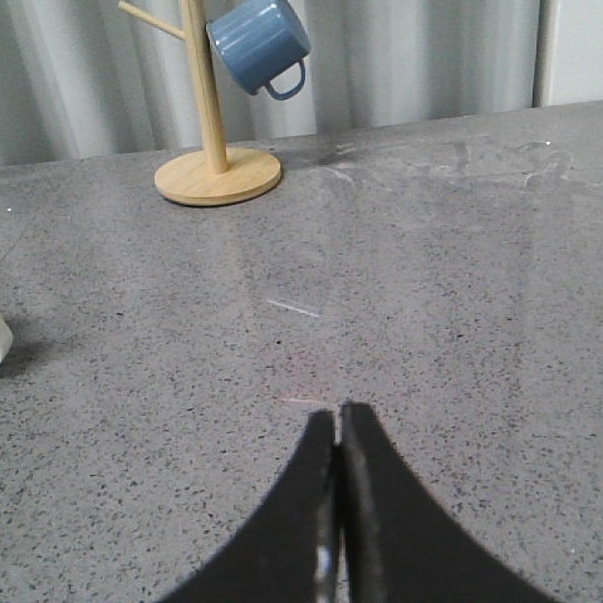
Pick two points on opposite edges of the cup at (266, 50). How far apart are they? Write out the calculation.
Actual size ≈ 7.9 cm
Opposite edges: (229, 72), (303, 29)
Apparent size = √((303 - 229)² + (72 - 29)²) = 86 px
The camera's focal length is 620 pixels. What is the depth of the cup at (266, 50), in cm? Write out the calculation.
Depth = focal length × actual size / apparent size = 620 × 7.9 / 86 = 57.0 cm
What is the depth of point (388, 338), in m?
0.39
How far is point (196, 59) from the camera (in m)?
0.56
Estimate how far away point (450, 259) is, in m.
0.47
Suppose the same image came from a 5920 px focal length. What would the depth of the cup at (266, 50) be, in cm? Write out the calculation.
Depth = focal length × actual size / apparent size = 5920 × 7.9 / 86 = 543.8 cm
